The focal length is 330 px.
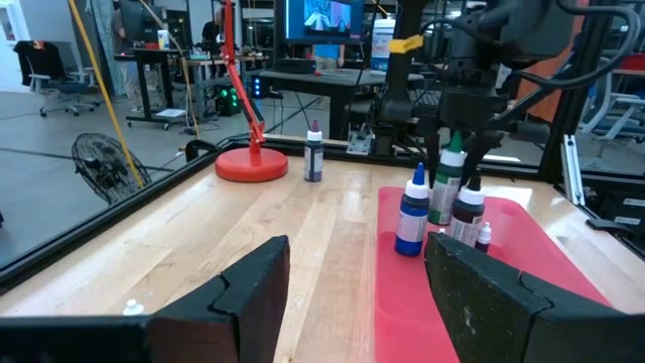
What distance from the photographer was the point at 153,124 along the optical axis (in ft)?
11.736

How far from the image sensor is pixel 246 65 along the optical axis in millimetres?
4115

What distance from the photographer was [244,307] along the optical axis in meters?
0.062

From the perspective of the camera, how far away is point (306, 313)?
33.0cm

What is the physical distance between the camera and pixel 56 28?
364.0 cm

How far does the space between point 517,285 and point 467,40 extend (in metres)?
0.360

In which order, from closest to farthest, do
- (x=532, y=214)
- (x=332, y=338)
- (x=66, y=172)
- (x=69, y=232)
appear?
(x=332, y=338) → (x=69, y=232) → (x=532, y=214) → (x=66, y=172)

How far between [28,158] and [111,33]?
1484mm

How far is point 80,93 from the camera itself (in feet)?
12.137

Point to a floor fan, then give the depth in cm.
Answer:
[104,166], 170.4 cm

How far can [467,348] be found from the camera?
0.081m

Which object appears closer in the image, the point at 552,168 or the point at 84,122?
the point at 552,168

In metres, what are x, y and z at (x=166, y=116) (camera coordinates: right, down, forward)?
(-1.675, -0.725, 3.434)

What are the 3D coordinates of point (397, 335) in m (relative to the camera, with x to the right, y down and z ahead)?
(0.069, 0.144, 0.311)

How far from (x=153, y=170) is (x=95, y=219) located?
86.66 inches

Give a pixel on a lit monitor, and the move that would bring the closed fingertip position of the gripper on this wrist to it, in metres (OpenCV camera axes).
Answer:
[320,17], offset (-0.026, -0.648, 1.110)

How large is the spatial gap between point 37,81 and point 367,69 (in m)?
4.084

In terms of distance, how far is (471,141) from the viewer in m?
0.380

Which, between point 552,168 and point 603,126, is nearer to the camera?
point 552,168
